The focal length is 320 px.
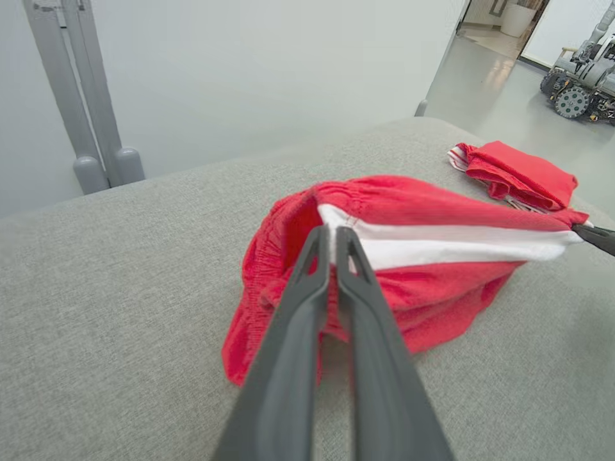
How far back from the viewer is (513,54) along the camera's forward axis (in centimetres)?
363.0

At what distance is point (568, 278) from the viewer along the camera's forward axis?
1.150 ft

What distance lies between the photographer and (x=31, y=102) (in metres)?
0.457

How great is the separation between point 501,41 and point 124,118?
4843 millimetres

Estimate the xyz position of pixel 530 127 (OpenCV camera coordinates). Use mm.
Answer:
(1527, -709, 2015)

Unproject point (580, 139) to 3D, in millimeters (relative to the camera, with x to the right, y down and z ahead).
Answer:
(1907, -632, 2021)

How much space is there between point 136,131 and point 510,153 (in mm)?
670

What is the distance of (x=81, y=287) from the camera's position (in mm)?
239

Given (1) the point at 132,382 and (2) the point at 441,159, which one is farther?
(2) the point at 441,159

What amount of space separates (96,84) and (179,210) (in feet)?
1.126

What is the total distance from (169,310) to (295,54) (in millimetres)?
619

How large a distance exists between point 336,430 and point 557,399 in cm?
19.6

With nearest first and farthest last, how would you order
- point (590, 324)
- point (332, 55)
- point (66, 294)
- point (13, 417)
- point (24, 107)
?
point (13, 417) → point (66, 294) → point (590, 324) → point (24, 107) → point (332, 55)

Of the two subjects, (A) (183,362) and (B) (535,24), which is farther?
(B) (535,24)

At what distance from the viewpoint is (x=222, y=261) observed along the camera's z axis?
0.904ft

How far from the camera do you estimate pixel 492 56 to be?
3374 millimetres

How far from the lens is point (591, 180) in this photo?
63.85 inches

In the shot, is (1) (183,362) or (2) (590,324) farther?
(2) (590,324)

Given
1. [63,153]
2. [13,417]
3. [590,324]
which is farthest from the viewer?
[63,153]

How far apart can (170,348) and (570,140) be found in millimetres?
2683

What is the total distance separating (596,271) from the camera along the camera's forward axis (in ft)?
1.227

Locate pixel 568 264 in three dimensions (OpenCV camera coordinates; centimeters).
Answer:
(32.4, 4.3, 36.7)

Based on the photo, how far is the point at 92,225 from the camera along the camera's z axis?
29.0 centimetres
